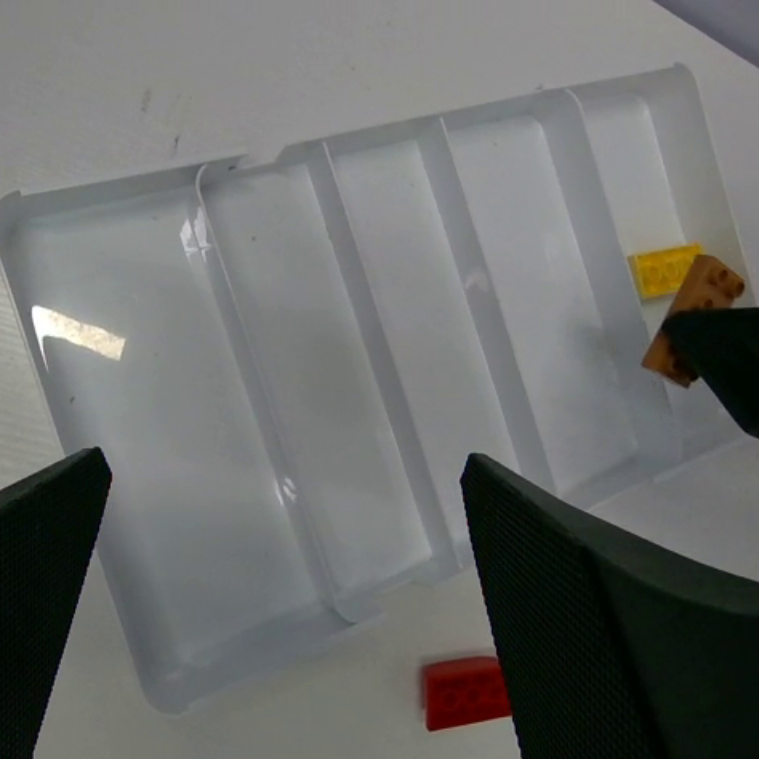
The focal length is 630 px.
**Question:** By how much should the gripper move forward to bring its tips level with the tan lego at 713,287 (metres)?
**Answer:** About 0.154 metres along the axis.

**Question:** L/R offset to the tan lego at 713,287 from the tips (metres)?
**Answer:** About 0.204 metres to the right, I think.

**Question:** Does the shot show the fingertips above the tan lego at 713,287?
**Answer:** No.

